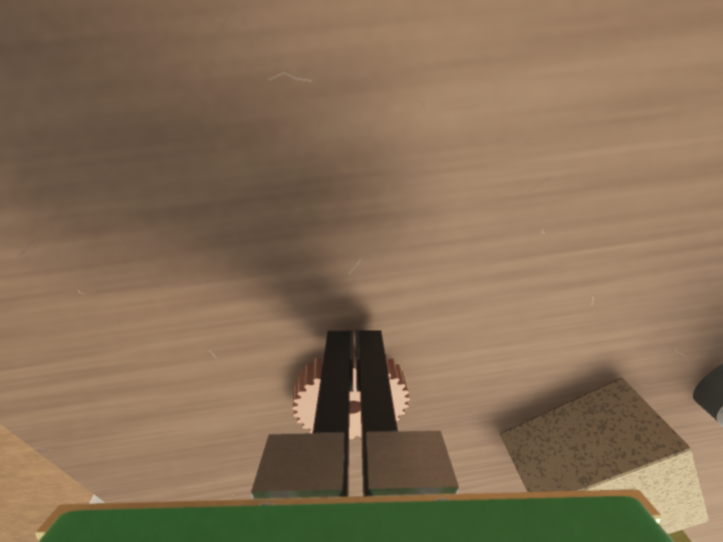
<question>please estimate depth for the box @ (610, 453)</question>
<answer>It's 0.164 m away.</answer>
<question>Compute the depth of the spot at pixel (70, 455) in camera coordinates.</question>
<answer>It's about 0.168 m away.</answer>
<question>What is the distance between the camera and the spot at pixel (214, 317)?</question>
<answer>Its depth is about 0.127 m.</answer>
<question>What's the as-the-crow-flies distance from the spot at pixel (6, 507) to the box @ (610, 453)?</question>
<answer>Roughly 2.240 m in a straight line.</answer>
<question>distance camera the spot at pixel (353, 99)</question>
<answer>It's 0.089 m away.</answer>
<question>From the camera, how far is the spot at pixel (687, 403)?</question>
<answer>0.209 m.</answer>
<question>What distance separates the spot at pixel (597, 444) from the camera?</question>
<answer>It's roughly 0.170 m from the lens.</answer>
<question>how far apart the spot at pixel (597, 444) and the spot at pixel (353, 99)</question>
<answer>Straight line: 0.213 m.</answer>
